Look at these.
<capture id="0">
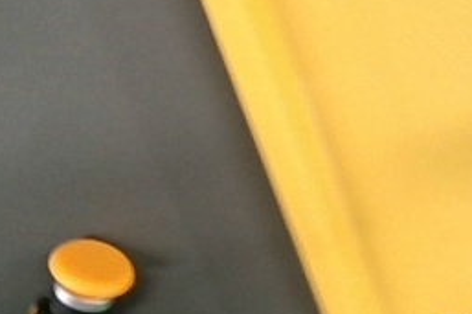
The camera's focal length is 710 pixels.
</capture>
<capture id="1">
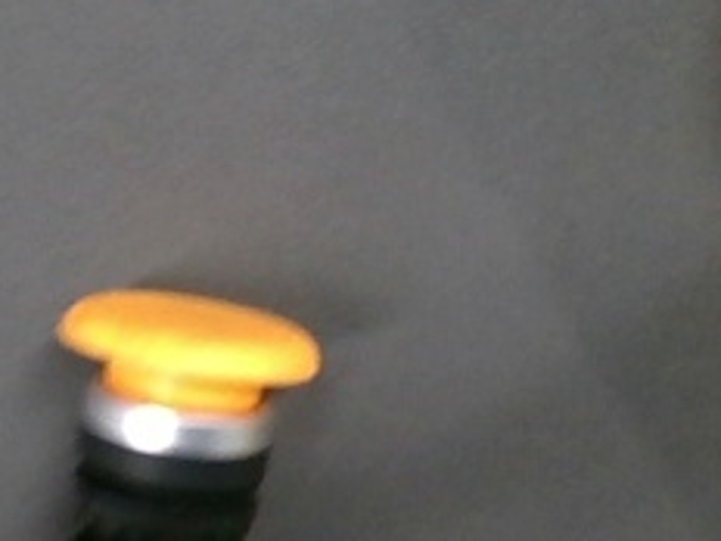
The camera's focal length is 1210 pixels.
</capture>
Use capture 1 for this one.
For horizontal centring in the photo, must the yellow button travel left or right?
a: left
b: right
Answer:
b
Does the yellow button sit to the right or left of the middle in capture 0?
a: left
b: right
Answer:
a
